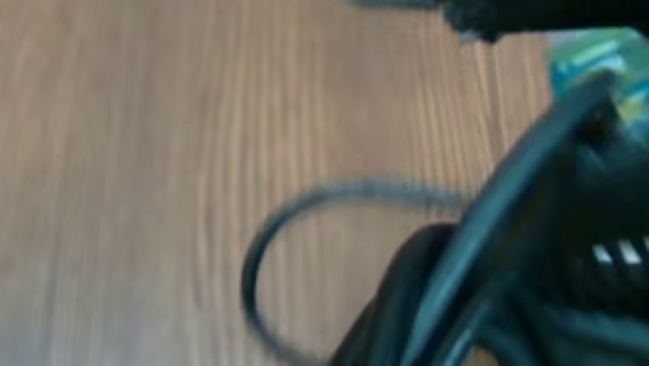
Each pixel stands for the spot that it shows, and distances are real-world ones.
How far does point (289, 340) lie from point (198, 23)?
0.259 meters

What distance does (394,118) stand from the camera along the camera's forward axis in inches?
23.56

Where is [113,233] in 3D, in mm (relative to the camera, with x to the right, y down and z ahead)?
(-141, 35, 536)

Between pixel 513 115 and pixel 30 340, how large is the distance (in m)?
0.379

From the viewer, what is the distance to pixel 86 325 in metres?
0.504

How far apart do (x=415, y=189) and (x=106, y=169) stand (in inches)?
8.55

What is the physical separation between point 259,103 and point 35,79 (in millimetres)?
161

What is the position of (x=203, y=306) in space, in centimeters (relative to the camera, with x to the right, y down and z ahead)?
(-7.9, 8.1, 51.6)

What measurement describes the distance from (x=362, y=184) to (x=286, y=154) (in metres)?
0.058

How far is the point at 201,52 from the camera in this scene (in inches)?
24.07

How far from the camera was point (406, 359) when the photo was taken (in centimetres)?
9.3

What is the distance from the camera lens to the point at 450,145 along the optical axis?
0.592 m

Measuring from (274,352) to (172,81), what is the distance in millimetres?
218

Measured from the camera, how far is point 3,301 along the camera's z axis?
507 mm

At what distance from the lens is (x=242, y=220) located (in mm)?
548

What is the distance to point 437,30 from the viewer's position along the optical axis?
641 millimetres

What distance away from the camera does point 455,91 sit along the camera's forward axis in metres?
0.615

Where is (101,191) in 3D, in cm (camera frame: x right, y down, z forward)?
(-15.2, 0.7, 54.9)
